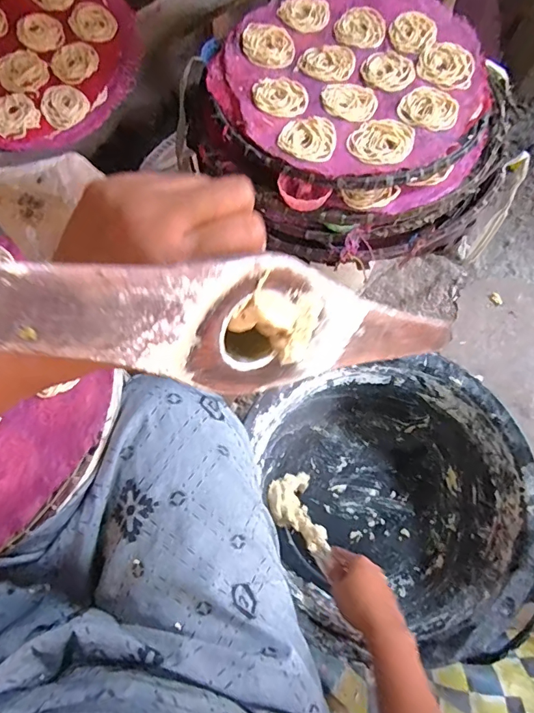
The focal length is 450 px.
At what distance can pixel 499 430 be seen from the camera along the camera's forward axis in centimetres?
63.6

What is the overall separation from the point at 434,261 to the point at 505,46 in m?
0.636

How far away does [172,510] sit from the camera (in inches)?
17.48

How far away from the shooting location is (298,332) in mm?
207

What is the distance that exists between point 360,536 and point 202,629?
37.9 centimetres

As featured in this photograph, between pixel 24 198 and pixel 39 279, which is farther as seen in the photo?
pixel 24 198

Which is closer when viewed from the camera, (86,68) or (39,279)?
(39,279)

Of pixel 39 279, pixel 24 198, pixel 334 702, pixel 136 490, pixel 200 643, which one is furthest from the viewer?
pixel 334 702

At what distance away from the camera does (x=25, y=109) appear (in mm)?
668

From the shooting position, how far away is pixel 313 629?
536 millimetres

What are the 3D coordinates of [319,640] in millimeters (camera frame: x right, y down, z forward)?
(64, 340, 526)

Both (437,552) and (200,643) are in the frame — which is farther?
(437,552)

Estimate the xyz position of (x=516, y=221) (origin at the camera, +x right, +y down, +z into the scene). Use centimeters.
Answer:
(56.5, -30.3, 98.6)

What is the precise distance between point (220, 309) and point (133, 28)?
2.532 ft

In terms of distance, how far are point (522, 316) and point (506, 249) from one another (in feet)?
0.557

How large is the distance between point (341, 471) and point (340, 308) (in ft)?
1.985

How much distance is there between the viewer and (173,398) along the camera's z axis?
0.496 meters

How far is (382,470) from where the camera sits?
77.1 cm

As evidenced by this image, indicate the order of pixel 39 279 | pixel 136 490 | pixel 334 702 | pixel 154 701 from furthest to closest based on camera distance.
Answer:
pixel 334 702
pixel 136 490
pixel 154 701
pixel 39 279

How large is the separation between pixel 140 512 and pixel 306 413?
381 millimetres

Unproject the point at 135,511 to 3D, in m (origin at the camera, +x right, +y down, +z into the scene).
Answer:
(-0.130, 0.155, 0.448)

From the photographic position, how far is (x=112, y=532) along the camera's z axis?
0.458 m

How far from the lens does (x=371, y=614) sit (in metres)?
0.480
